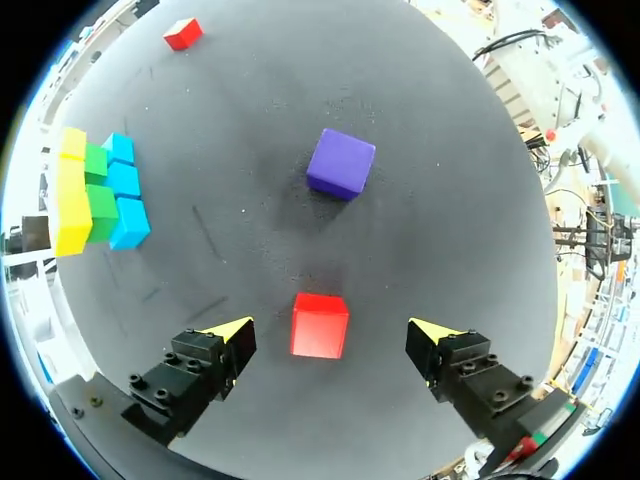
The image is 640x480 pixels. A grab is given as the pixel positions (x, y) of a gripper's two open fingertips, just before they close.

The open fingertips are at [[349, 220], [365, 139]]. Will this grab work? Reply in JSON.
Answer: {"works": true}

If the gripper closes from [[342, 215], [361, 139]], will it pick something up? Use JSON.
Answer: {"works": true}

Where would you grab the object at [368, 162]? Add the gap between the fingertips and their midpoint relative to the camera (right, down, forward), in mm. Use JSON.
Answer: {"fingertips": [[297, 156], [377, 187]], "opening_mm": 53, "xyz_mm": [5, -46, 125]}

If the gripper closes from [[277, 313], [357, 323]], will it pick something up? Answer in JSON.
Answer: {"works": true}

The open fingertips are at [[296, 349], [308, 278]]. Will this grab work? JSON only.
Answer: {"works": true}

